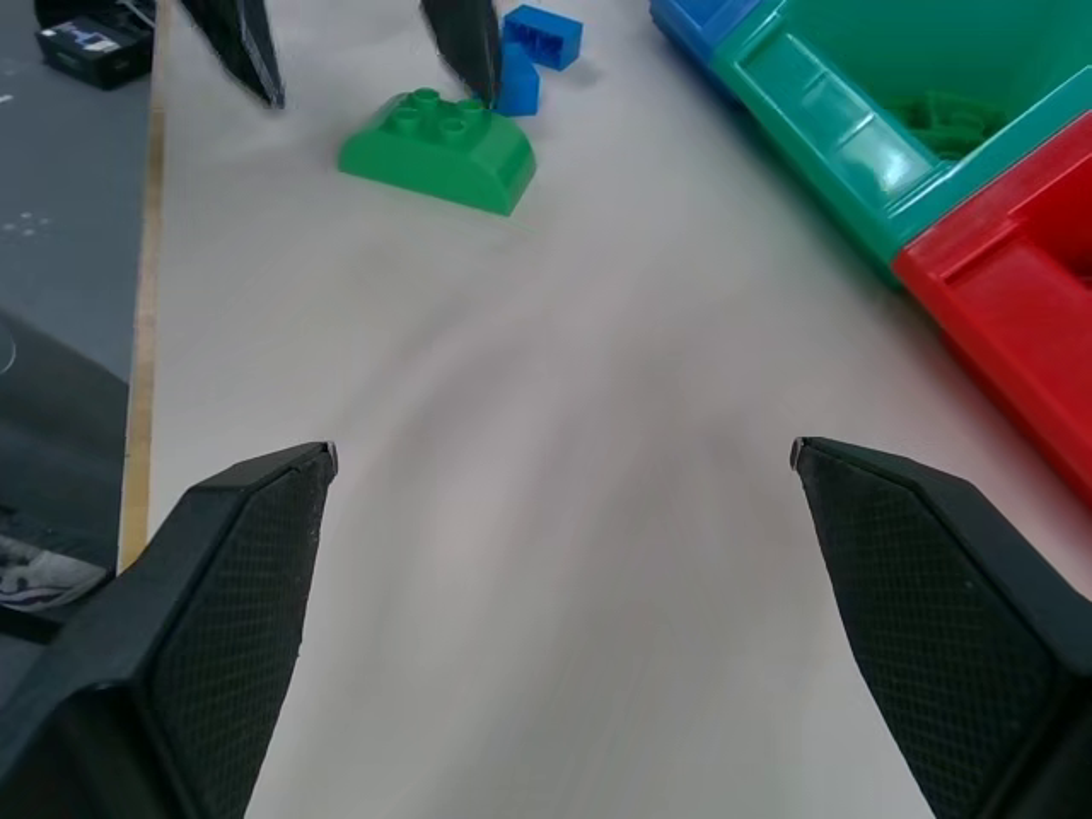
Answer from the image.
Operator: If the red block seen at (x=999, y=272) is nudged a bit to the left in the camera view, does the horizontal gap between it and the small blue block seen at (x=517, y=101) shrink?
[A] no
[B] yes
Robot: B
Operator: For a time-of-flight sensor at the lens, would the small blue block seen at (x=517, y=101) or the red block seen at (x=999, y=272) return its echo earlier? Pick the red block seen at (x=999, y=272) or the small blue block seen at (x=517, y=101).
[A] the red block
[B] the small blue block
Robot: A
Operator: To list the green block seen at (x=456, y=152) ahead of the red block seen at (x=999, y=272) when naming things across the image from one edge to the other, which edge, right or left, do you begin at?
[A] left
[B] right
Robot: A
